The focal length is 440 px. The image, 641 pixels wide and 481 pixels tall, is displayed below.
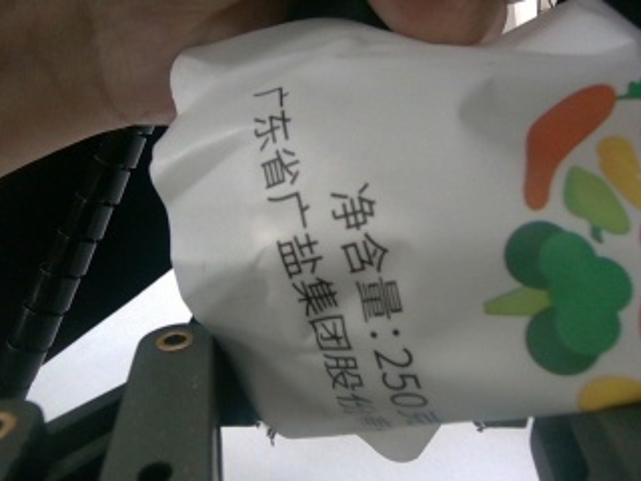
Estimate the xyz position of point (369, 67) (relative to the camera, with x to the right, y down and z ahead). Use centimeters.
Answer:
(0.8, -2.9, 7.2)

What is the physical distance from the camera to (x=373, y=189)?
0.217 ft

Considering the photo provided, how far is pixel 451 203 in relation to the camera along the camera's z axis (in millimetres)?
64

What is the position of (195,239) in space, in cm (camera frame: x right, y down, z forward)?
(-2.2, 0.0, 7.6)

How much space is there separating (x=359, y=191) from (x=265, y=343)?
0.030 meters

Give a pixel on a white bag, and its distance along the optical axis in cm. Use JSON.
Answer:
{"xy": [375, 201], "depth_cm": 6.6}

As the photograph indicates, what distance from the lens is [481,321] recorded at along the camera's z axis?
6.4cm

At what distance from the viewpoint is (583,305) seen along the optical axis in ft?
0.201

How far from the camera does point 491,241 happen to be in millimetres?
63

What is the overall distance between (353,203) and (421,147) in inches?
0.53

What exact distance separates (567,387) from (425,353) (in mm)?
20

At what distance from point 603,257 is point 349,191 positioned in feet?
0.123

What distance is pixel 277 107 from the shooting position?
0.241ft

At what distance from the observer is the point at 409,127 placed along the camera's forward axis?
6.7cm

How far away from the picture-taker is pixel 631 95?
67 millimetres
